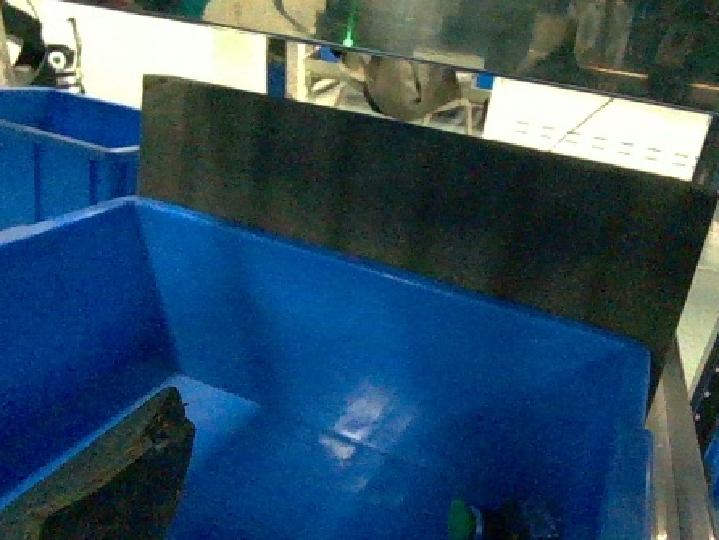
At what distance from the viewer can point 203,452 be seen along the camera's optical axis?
0.548m

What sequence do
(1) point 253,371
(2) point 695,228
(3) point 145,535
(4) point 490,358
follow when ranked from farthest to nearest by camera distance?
(1) point 253,371
(4) point 490,358
(2) point 695,228
(3) point 145,535

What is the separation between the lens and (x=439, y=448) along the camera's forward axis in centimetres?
54.1

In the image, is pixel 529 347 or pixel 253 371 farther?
pixel 253 371

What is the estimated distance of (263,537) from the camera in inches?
18.70

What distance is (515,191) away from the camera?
47.4 cm

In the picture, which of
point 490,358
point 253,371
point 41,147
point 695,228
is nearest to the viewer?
point 695,228

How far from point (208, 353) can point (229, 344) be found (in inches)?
1.13

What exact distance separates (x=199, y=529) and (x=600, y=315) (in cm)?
33.4

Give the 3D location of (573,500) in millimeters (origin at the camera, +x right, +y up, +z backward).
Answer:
(160, -173, -475)

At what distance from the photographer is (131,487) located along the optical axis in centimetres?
8.4

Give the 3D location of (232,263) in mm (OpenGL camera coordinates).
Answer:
(-110, 6, -575)

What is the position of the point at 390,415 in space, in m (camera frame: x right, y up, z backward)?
(0.027, -0.124, -0.553)

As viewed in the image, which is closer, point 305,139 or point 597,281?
point 597,281

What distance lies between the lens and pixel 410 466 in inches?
21.70

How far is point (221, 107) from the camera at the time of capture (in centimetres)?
56.0

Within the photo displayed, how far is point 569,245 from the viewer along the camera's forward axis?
1.534ft

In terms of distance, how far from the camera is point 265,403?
0.609 meters

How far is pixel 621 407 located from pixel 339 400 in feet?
0.850

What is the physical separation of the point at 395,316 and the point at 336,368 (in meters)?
0.080

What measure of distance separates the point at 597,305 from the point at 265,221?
0.936 ft

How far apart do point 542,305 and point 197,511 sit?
0.993 feet
